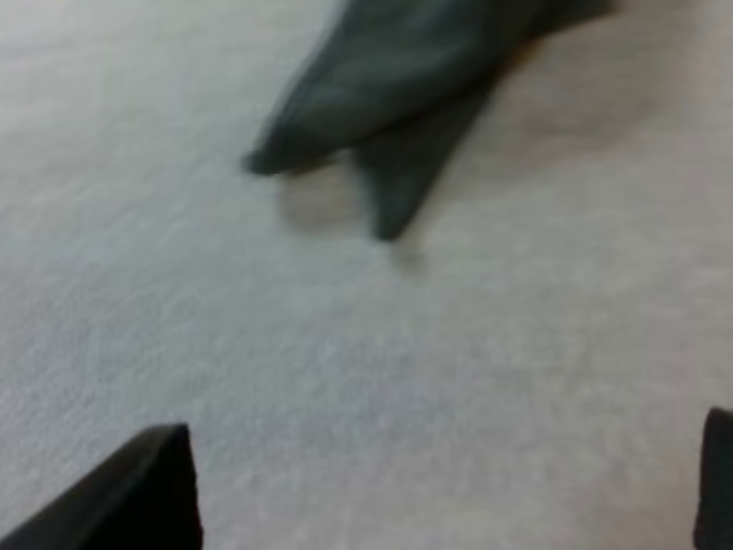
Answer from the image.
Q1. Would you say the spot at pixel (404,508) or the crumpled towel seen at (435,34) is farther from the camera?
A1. the crumpled towel seen at (435,34)

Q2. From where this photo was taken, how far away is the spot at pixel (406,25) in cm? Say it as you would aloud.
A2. forty-six centimetres

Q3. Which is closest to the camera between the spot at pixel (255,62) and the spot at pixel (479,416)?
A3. the spot at pixel (479,416)

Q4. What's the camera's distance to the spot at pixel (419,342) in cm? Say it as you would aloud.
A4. forty-two centimetres

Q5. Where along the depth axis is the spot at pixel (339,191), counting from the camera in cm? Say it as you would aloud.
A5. forty-seven centimetres

